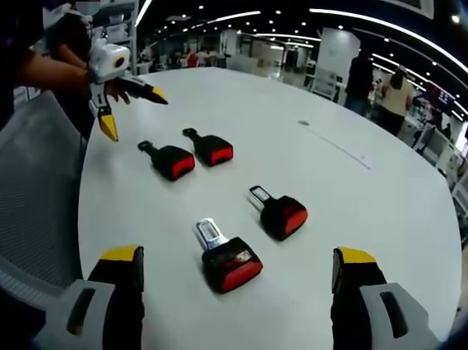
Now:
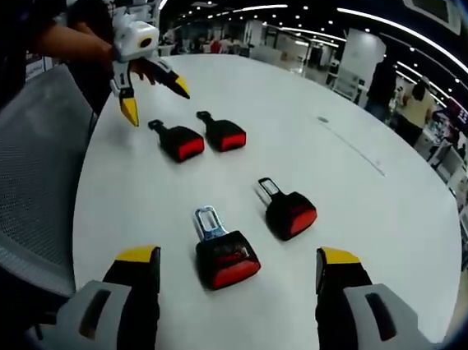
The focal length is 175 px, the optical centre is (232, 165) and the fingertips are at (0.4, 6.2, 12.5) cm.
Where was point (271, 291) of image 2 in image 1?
[275, 289]
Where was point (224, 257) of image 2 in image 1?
[228, 263]
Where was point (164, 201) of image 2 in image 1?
[164, 218]
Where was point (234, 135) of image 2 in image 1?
[221, 149]
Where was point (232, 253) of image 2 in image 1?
[235, 257]
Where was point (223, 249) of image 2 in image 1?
[226, 255]
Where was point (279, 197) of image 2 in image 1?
[270, 202]
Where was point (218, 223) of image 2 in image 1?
[218, 232]
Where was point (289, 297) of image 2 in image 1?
[293, 291]
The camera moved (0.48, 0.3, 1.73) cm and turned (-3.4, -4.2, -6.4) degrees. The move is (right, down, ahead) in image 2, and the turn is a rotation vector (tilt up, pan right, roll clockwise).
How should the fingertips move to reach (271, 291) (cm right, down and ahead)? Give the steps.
Same point in image 1: (275, 289)
Lens distortion: too large to triangulate
Depth ≈ 13.9 cm
Right of the camera ≈ 4.0 cm
Down from the camera ≈ 12.6 cm
Offset = (right, down, depth) - fingertips = (4.0, 12.6, 13.9) - (0.4, 6.2, 12.5) = (3.6, 6.4, 1.4) cm
Between the fingers? no
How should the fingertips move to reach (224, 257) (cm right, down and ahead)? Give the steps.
Same point in image 1: (228, 263)
Lens distortion: too large to triangulate
Depth ≈ 13.5 cm
Right of the camera ≈ -0.7 cm
Down from the camera ≈ 7.9 cm
Offset = (right, down, depth) - fingertips = (-0.7, 7.9, 13.5) - (0.4, 6.2, 12.5) = (-1.1, 1.7, 1.0) cm
Between the fingers? maybe
